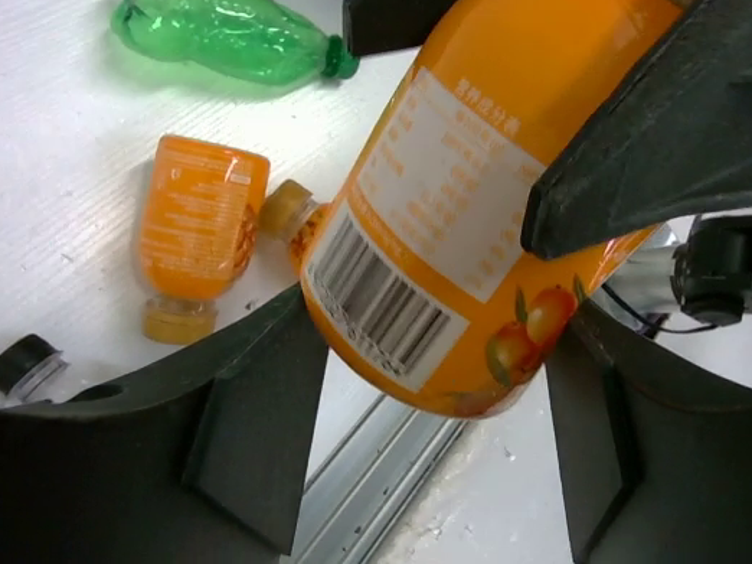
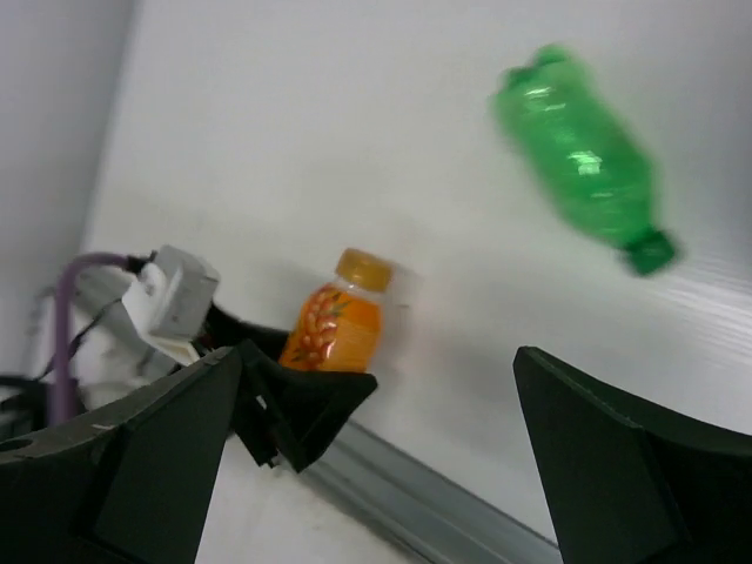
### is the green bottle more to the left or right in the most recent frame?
Right

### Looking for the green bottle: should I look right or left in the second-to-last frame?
Left

